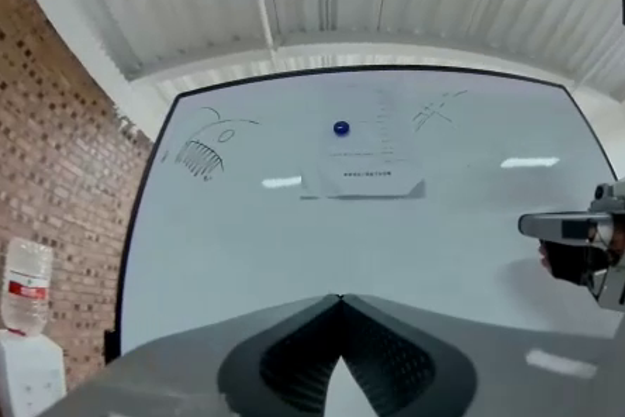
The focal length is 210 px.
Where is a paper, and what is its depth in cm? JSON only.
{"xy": [362, 135], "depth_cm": 37.6}
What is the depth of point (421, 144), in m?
0.36
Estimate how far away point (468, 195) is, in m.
0.32
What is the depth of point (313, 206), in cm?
32.8
